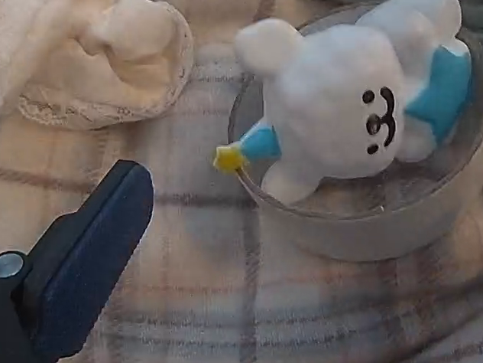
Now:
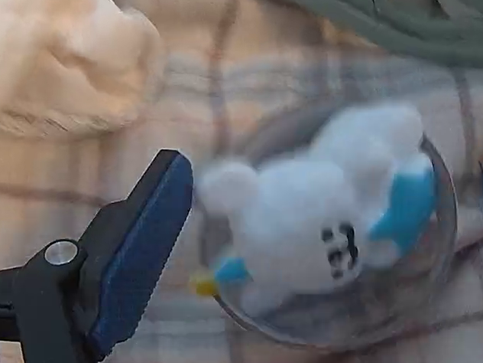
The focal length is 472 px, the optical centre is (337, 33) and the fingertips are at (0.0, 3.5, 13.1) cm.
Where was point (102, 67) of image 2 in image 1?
[126, 54]
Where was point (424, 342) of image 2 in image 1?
out of view
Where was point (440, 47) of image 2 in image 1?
out of view
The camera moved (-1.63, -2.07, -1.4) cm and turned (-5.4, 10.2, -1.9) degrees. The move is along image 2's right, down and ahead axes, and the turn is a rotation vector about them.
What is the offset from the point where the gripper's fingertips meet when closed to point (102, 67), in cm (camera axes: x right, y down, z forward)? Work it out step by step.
In image 1: (126, 54)
Lens distortion: too large to triangulate
Estimated depth ≈ 15.5 cm
Right of the camera ≈ -8.5 cm
Down from the camera ≈ 1.2 cm
From the fingertips = (right, down, depth) − fingertips = (-8.5, 1.2, 15.5) − (0.0, 3.5, 13.1) = (-8.5, -2.3, 2.4) cm
Would closing now pinch that exact spot? no
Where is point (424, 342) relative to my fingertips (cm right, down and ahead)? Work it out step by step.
In image 1: out of view, so can't triangulate
Estimated depth ≈ 13.7 cm
Right of the camera ≈ 3.1 cm
Down from the camera ≈ 10.8 cm
From the fingertips = (right, down, depth) − fingertips = (3.1, 10.8, 13.7) − (0.0, 3.5, 13.1) = (3.1, 7.3, 0.6) cm
Would closing now pinch that exact spot? no
